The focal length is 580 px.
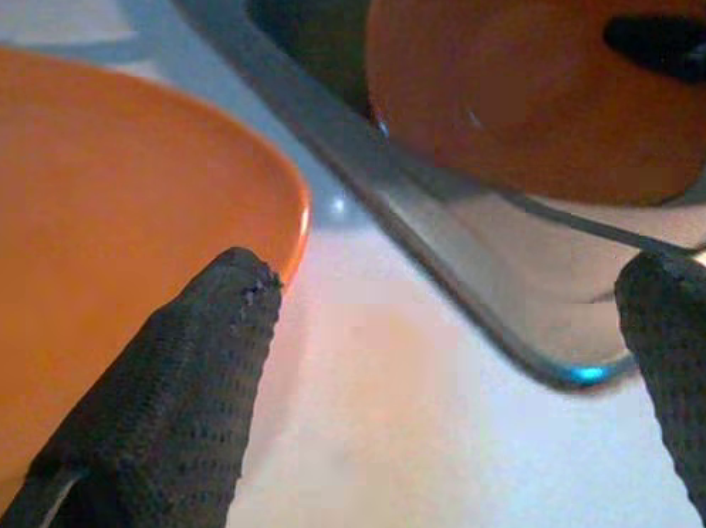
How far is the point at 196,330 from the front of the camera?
73mm

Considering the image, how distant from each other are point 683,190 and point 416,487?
187mm

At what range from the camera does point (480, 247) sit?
0.200 meters

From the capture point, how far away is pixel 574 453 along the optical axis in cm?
14.7

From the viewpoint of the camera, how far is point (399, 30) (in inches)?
10.84

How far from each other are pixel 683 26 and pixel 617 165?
0.218ft

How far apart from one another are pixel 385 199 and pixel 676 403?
148 millimetres

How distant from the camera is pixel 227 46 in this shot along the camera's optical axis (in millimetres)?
312

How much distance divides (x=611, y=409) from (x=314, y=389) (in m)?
0.082

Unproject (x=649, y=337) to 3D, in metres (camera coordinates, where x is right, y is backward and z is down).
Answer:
(0.046, -0.087, 0.012)

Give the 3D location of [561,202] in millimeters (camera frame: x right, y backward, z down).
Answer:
(85, -230, -25)

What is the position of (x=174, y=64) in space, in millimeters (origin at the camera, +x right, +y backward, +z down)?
(-91, -294, -102)

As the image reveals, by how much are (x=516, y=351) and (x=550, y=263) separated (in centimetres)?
4.4

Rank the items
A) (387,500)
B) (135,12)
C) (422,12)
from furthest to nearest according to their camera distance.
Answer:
1. (135,12)
2. (422,12)
3. (387,500)

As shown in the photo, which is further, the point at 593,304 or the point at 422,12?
the point at 422,12

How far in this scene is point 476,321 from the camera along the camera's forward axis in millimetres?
176

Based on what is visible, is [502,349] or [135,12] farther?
[135,12]

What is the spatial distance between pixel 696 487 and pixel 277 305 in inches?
2.66

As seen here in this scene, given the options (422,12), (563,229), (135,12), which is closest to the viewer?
(563,229)

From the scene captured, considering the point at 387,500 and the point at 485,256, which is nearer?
the point at 387,500

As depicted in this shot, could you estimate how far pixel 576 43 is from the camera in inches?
10.64

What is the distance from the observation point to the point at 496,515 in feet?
0.446

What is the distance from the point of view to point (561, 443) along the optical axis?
0.149m
